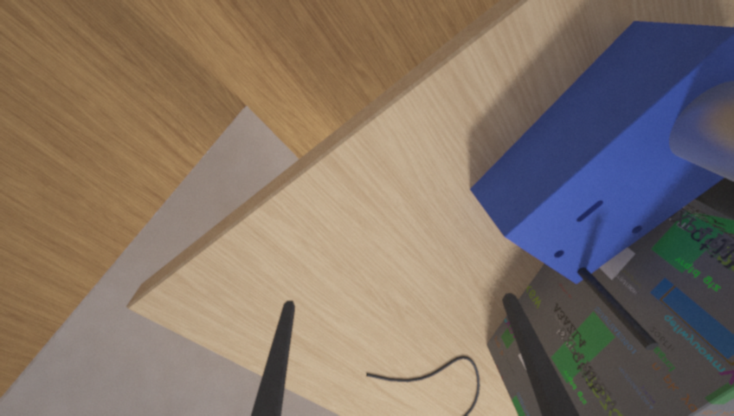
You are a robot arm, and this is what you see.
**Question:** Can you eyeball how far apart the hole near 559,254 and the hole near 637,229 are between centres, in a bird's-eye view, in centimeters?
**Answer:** 5 cm

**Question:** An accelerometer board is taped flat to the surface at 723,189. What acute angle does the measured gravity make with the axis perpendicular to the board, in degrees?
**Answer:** 90 degrees

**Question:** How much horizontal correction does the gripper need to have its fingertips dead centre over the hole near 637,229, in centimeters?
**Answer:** 16 cm

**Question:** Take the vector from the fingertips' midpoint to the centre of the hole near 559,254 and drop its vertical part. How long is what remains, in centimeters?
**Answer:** 12 cm

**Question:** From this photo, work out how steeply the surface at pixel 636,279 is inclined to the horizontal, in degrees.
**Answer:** 90 degrees

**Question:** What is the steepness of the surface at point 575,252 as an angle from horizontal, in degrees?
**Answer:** 0 degrees

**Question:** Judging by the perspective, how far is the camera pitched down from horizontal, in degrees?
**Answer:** 56 degrees

